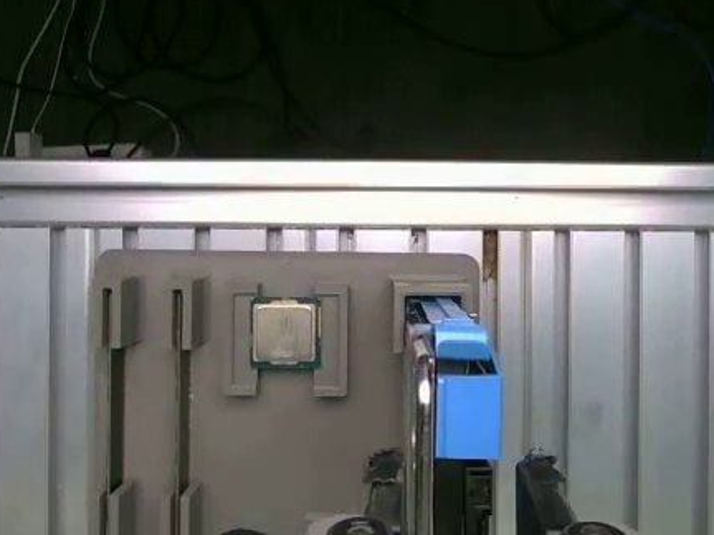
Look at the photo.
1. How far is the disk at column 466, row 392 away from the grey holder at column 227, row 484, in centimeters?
Just about 20.6 cm.
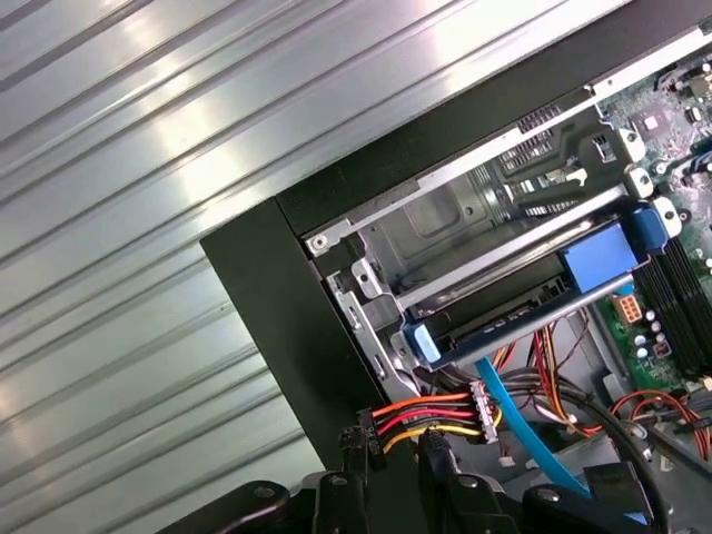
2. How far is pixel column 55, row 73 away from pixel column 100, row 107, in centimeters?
Just about 4.3 cm.
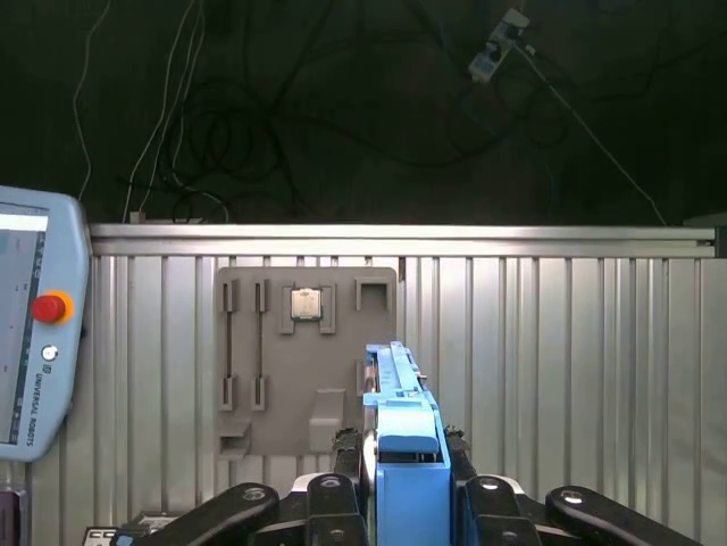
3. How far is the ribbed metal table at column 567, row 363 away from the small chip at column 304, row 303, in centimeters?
Just about 32.0 cm.
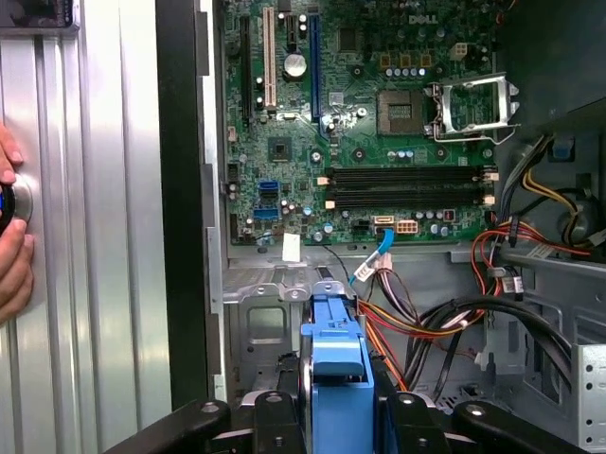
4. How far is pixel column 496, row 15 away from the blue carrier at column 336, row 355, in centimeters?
Just about 35.8 cm.
